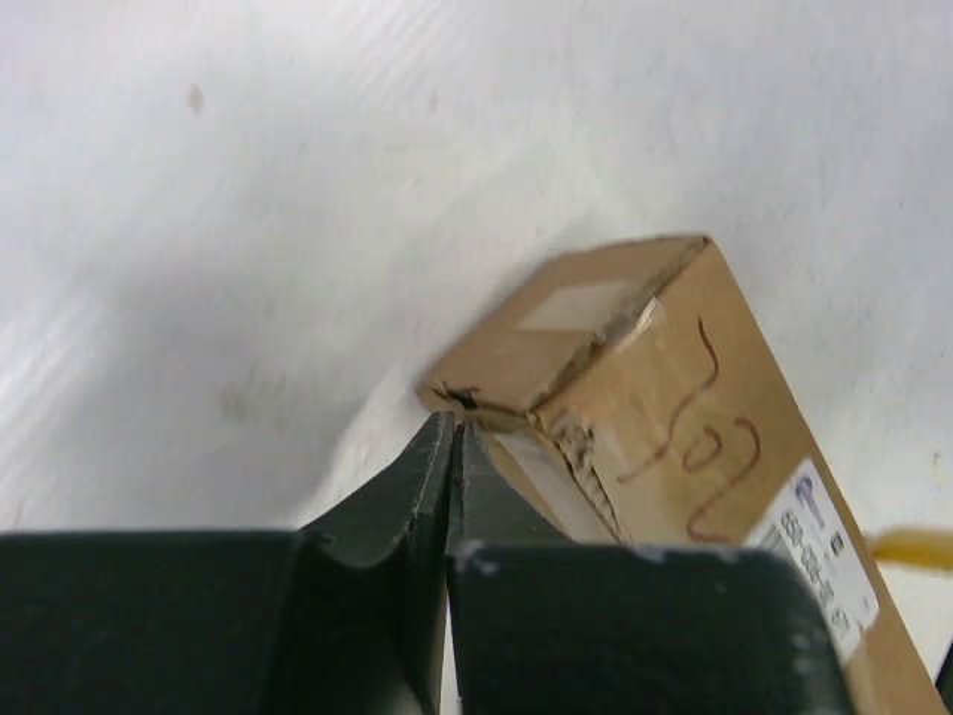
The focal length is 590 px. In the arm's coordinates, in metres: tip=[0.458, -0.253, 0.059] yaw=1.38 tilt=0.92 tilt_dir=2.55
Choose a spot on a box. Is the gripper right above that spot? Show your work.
Box: pixel (627, 386)
Going straight down, the gripper lands at: (398, 409)
Error right in the image ≈ 0.037 m
Error up in the image ≈ 0.012 m
Image right, in the arm's axes = (cos(yaw), sin(yaw)) = (cos(1.38), sin(1.38)) = (0.190, 0.982)
Image up, in the arm's axes = (-sin(yaw), cos(yaw)) = (-0.982, 0.190)
Move = error right × image right + error up × image up = 0.037 × (0.190, 0.982) + 0.012 × (-0.982, 0.190) = (-0.005, 0.039) m
Goal = tip + move = (0.458, -0.253) + (-0.005, 0.039) = (0.453, -0.214) m
Distance to move = √((-0.005)² + 0.039²) = 0.039 m
Lined up (within 0.02 m)? 0.039 ≥ 0.02, so no
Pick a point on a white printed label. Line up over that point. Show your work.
White printed label: pixel (801, 528)
Going straight down, the gripper lands at: (398, 409)
Error right in the image ≈ 0.103 m
Error up in the image ≈ -0.033 m
Image right, in the arm's axes = (cos(yaw), sin(yaw)) = (cos(1.38), sin(1.38)) = (0.190, 0.982)
Image up, in the arm's axes = (-sin(yaw), cos(yaw)) = (-0.982, 0.190)
Move = error right × image right + error up × image up = 0.103 × (0.190, 0.982) + (-0.033) × (-0.982, 0.190) = (0.052, 0.095) m
Goal = tip + move = (0.458, -0.253) + (0.052, 0.095) = (0.510, -0.158) m
Distance to move = √(0.052² + 0.095²) = 0.108 m
Already lined up (within 0.02 m)? 0.108 ≥ 0.02, so no
